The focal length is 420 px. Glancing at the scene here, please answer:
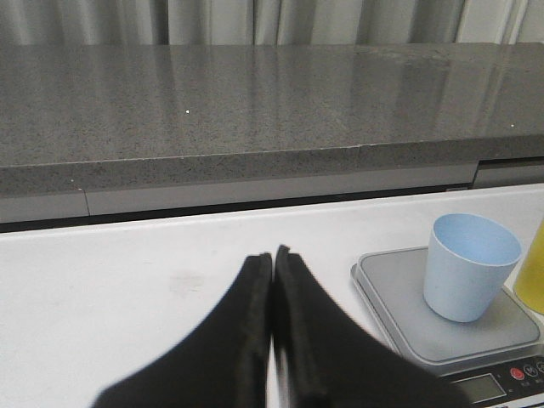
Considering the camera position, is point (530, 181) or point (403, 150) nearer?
point (403, 150)

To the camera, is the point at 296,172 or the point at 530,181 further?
the point at 530,181

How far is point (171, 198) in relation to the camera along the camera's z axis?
1.879 ft

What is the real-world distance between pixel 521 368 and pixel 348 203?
310mm

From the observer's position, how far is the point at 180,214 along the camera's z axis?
23.28 inches

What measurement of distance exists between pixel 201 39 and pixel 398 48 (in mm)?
522

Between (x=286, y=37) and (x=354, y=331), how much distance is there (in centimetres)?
111.6

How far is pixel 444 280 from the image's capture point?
37.6 cm

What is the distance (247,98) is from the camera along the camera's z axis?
0.733 meters

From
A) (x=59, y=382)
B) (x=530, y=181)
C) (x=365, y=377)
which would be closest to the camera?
(x=365, y=377)

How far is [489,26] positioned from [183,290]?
46.63 inches

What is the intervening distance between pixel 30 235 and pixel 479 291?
52.1 centimetres

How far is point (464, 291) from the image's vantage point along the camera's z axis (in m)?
0.368

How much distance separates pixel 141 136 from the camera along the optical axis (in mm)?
580

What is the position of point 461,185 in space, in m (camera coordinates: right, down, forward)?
(0.309, 0.001, 0.686)

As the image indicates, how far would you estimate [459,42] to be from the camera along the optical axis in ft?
4.011

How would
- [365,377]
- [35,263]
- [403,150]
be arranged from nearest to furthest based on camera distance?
[365,377] → [35,263] → [403,150]

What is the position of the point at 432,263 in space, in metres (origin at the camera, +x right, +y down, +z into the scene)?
(0.147, 0.073, 0.387)

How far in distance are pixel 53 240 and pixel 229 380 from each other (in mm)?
544

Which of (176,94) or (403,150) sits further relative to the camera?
(176,94)

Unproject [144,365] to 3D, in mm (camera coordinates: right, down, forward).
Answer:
(-115, 161, 376)

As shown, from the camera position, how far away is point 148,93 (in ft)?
2.411

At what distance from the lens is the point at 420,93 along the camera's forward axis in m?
0.792
